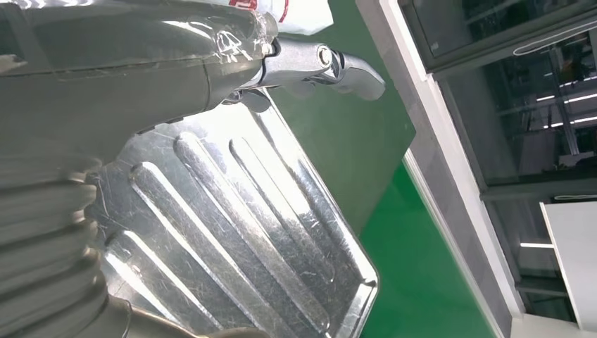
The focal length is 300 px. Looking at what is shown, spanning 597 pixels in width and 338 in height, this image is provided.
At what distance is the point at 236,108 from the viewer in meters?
0.306
